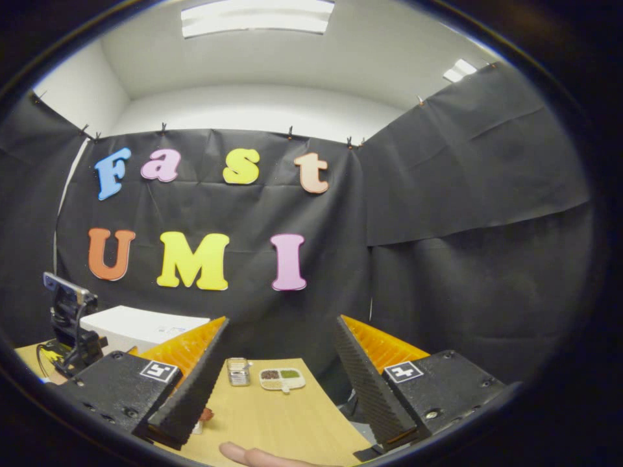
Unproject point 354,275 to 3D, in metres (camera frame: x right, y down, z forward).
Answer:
(0.233, 0.251, 1.064)

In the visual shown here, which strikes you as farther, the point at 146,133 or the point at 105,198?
the point at 146,133

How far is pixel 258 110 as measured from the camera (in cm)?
132.1

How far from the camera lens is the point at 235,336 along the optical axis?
32.82 inches

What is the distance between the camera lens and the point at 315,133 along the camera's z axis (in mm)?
1261

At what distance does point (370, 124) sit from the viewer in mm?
1663

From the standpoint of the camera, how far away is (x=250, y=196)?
1026 millimetres

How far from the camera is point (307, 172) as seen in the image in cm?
113.5

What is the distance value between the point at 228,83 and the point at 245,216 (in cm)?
181.0

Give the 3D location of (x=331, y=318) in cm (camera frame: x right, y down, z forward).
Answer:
(12.0, 49.5, 98.9)

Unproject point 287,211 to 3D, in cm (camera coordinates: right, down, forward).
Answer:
(-12.0, -13.1, 106.2)

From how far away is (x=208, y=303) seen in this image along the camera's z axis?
2.770 feet

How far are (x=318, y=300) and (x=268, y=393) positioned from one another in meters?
0.58

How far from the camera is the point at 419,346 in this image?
2.248 feet

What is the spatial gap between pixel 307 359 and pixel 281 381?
1.128 feet

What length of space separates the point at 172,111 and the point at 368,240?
6.166 feet

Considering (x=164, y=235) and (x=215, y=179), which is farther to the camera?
(x=215, y=179)

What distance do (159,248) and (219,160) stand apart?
635 millimetres

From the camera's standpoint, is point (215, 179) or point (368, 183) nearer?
point (215, 179)

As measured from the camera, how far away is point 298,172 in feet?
3.70

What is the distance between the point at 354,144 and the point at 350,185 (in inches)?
16.53
